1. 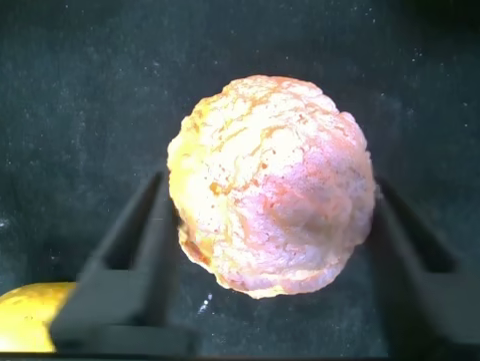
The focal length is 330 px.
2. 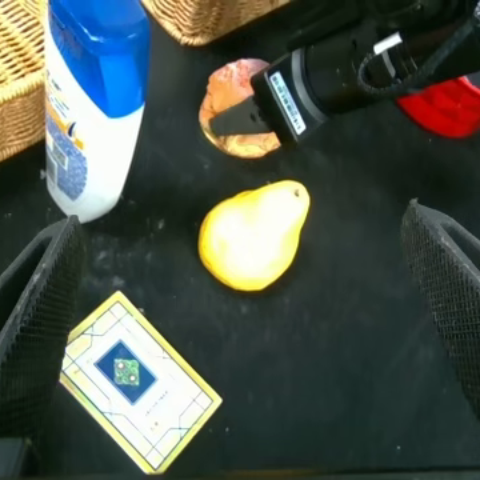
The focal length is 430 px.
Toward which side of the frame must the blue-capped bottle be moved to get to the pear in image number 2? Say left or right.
Right.

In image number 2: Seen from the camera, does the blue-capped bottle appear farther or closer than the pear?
Closer.

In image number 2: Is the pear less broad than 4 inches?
Yep.

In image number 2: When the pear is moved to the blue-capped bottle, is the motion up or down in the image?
Up.

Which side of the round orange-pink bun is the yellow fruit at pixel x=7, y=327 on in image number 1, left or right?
Left.

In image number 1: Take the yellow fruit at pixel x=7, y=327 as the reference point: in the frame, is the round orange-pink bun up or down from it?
Up.

